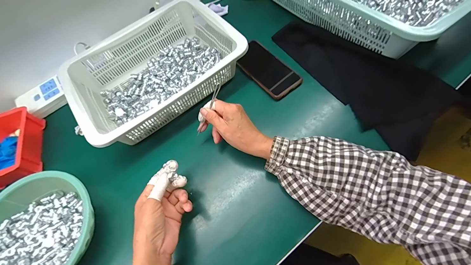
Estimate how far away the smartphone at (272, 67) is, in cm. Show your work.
Edges: (248, 43), (298, 85)
True size across the view ≈ 14.1 cm
Apparent size = √((298 - 248)² + (85 - 43)²) = 65 px
Focal length ≈ 220 px
Depth = focal length · true size / apparent size = 220 · 14.1 / 65 = 47.7 cm
